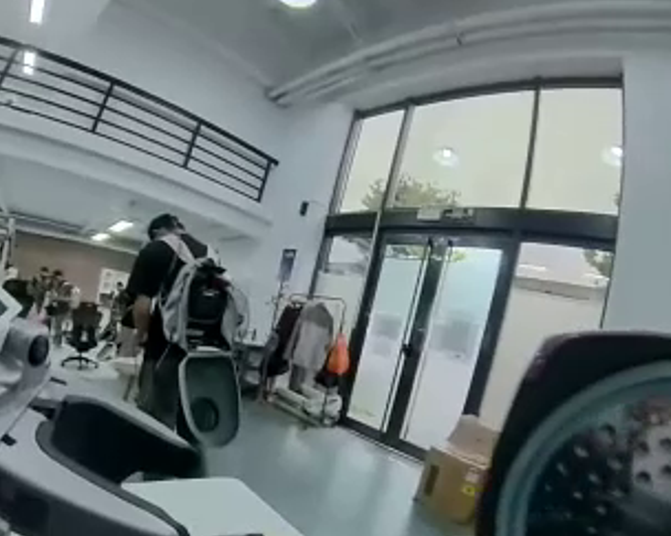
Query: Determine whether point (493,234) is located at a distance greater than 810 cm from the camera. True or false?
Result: false
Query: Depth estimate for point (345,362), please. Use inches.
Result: ~140.6 in
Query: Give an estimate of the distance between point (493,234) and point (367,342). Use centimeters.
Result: ~184.3 cm
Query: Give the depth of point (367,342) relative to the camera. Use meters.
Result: ~3.873 m
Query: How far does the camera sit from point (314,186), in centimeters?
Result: ~496.7 cm
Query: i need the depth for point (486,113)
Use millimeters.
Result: ~3789 mm
